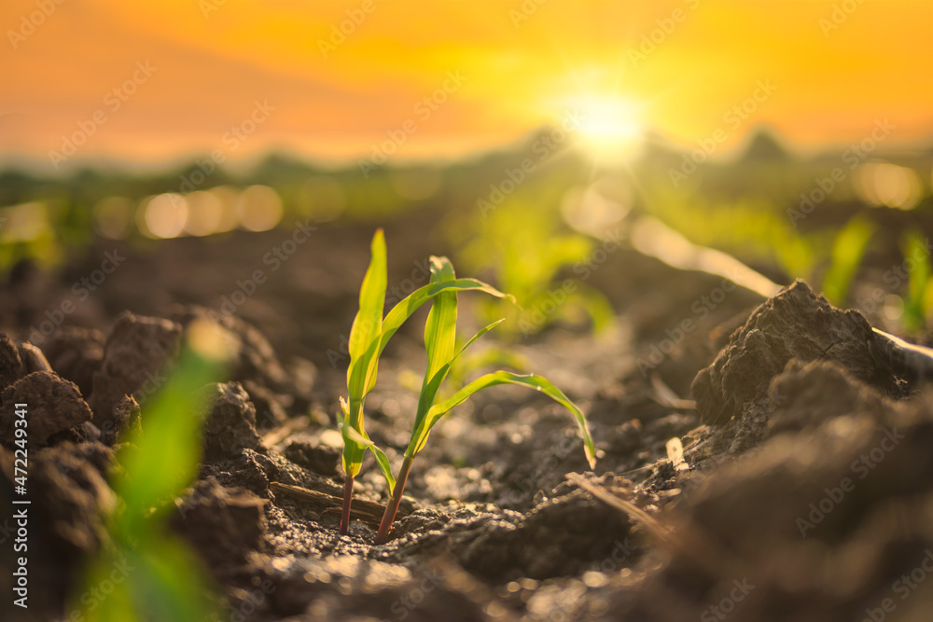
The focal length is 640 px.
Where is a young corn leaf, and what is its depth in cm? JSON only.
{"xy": [364, 351], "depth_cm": 30.3}
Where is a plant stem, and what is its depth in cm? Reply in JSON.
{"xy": [394, 501], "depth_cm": 31.2}
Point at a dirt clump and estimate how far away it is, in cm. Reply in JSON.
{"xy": [784, 344], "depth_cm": 32.1}
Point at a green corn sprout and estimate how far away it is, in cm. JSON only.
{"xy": [434, 376], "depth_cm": 31.6}
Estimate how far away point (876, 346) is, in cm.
32.8
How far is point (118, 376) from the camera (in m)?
0.395
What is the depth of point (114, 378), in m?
0.395
